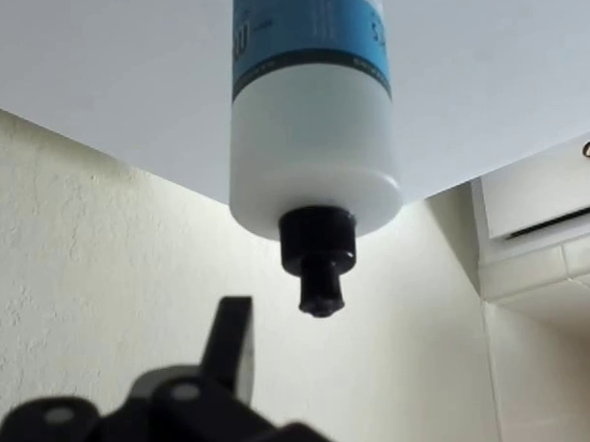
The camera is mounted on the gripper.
farther from camera (the spot at (418, 64) vs the spot at (491, 384)) - the spot at (491, 384)
sensor-to-spot at (281, 335) distance - 80.7 centimetres
farther target (the spot at (112, 309), the spot at (554, 159)) - the spot at (554, 159)
the spot at (349, 182) depth - 23.7 centimetres
the spot at (272, 146) depth value - 24.1 centimetres
measured distance the spot at (281, 335) to the spot at (418, 64) - 43.9 centimetres
the spot at (112, 309) ↔ the spot at (349, 182) distance - 46.4 centimetres
